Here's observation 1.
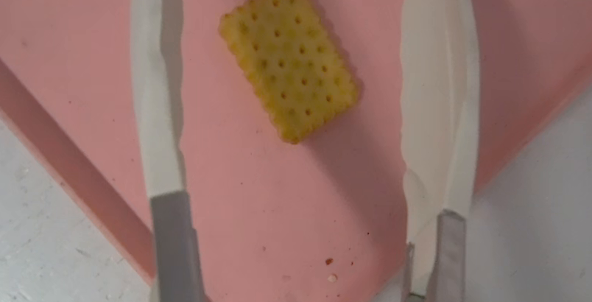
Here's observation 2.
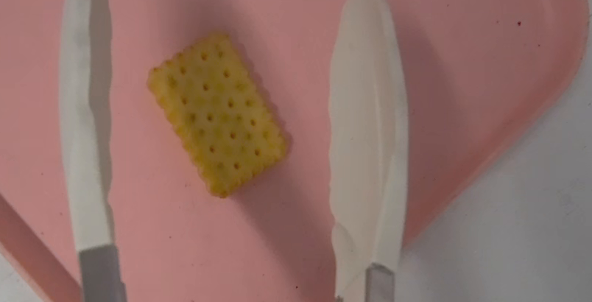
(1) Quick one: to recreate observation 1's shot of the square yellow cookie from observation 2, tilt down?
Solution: yes
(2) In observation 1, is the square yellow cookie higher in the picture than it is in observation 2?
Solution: yes
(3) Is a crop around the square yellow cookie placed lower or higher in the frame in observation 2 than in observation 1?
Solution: lower
